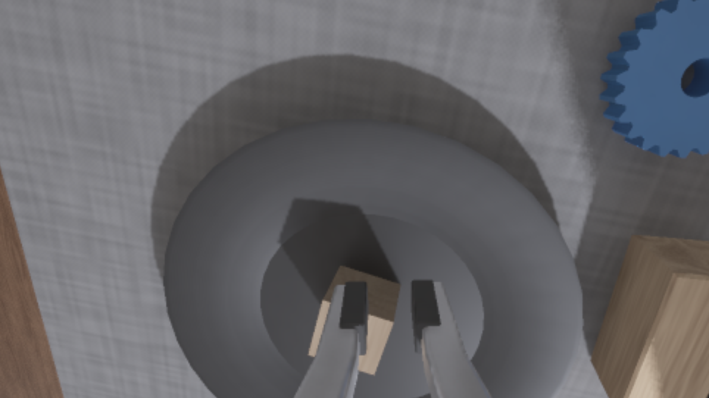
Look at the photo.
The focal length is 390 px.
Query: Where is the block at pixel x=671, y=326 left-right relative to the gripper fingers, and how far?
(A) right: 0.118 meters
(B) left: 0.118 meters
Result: A
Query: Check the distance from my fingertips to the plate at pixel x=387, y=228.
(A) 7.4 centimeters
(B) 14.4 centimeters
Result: A
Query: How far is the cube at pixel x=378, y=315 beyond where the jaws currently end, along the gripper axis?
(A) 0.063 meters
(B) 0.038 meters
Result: B
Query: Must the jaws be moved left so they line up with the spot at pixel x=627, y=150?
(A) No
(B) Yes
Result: A
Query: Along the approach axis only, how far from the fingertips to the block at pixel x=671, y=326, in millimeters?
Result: 16 millimeters.
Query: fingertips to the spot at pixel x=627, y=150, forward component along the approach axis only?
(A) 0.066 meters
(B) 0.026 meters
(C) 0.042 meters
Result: A
